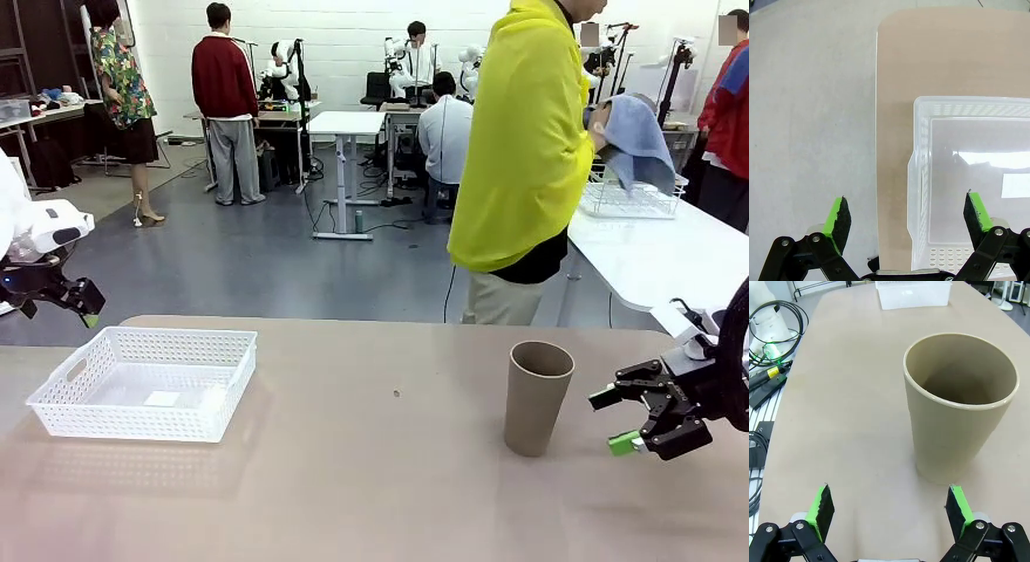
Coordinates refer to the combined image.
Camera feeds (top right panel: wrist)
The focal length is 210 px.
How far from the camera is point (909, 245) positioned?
0.962 feet

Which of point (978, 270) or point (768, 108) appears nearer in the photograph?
point (978, 270)

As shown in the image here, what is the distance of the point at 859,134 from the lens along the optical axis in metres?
1.24

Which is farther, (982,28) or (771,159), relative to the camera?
(771,159)

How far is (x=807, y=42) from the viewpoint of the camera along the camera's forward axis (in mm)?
1323

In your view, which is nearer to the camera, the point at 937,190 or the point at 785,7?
the point at 937,190

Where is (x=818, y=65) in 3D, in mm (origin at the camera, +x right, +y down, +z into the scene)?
(-476, -499, 1300)

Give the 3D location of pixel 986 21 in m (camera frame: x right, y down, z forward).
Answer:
(0.148, -0.186, 0.269)

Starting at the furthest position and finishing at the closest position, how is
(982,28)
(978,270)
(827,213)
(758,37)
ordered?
(758,37) > (827,213) > (982,28) > (978,270)

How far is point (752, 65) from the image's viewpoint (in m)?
1.44

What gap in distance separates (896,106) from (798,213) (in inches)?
53.06

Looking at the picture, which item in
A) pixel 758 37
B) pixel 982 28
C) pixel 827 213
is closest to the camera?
pixel 982 28

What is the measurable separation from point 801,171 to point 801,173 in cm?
1.2

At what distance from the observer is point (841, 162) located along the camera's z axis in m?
1.26

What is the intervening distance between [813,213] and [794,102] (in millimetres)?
760

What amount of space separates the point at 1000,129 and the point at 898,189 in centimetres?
16.6

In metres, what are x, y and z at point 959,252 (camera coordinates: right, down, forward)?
(0.103, 0.169, 0.276)

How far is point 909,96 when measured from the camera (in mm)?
295

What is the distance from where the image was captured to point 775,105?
137.4cm

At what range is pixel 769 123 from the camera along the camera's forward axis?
1.38 m

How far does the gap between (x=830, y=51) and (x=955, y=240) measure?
1337 mm

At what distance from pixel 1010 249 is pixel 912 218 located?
0.465 ft

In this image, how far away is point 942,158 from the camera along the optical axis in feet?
0.93
